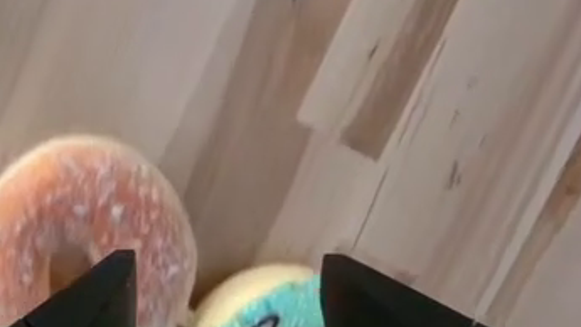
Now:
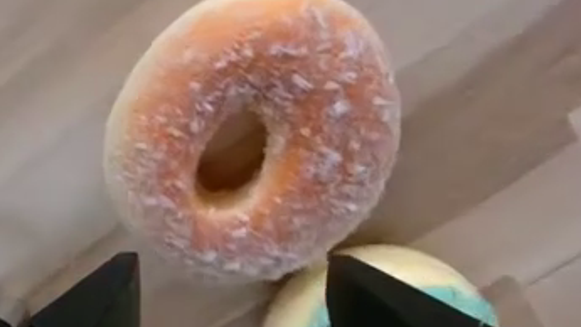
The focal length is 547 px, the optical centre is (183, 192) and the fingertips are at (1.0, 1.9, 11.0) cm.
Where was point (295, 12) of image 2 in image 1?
[50, 165]
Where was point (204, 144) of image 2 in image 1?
[45, 285]
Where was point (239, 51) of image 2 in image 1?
[26, 212]
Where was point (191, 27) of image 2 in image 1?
out of view
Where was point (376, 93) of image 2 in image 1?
[138, 186]
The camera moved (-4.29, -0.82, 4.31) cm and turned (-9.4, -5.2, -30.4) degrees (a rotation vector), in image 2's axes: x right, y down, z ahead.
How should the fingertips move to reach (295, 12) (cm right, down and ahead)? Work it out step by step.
In image 1: (50, 165)
Lens distortion: small
Without the rotation = (50, 165) rotated by (9.4, 5.2, 30.4) degrees = (152, 26)
Shift in x = 152 - 295 = -143 px
Pixels from centre = 152 - 183 = -31 px
Depth = (focal length · move right - pixels from centre · move ahead) / shift = (547 · (-4.29) - (-31) · 4.31) / (-143) = (-2346.63 - (-133.61)) / (-143) = -2213.02 / (-143) = 15.5 cm
Right of the camera = (x - centre x) · depth / focal length = (295 - 183) · 15.5 / 547 = 3.2 cm
Down from the camera = (y - centre y) · depth / focal length = (12 - 192) · 15.5 / 547 = -5.1 cm
From the fingertips = (right, down, depth) - fingertips = (3.2, -5.1, 15.5) - (1.0, 1.9, 11.0) = (2.2, -7.0, 4.5) cm
Is that point where the fingertips would close? no
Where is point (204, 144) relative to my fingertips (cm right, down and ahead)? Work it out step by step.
In image 1: (45, 285)
Lens distortion: small
Without the rotation = (45, 285) rotated by (9.4, 5.2, 30.4) degrees = (91, 130)
Shift in x = 91 - 204 = -113 px
Pixels from centre = 91 - 183 = -92 px
Depth = (focal length · move right - pixels from centre · move ahead) / shift = (547 · (-4.29) - (-92) · 4.31) / (-113) = (-2346.63 - (-396.52)) / (-113) = -1950.11 / (-113) = 17.3 cm
Right of the camera = (x - centre x) · depth / focal length = (204 - 183) · 17.3 / 547 = 0.7 cm
Down from the camera = (y - centre y) · depth / focal length = (144 - 192) · 17.3 / 547 = -1.5 cm
From the fingertips = (right, down, depth) - fingertips = (0.7, -1.5, 17.3) - (1.0, 1.9, 11.0) = (-0.3, -3.4, 6.3) cm
Is that point where the fingertips would close? no
